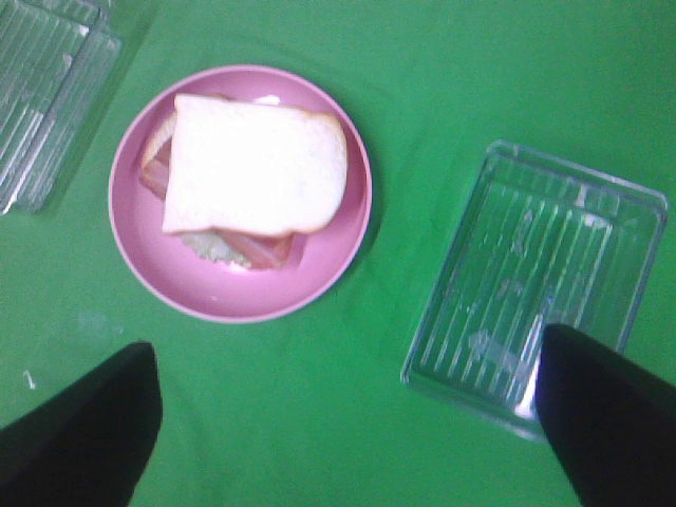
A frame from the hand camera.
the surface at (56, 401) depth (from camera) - 8.9 centimetres
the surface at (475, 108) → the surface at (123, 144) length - 28.8 centimetres
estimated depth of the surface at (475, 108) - 44.3 centimetres
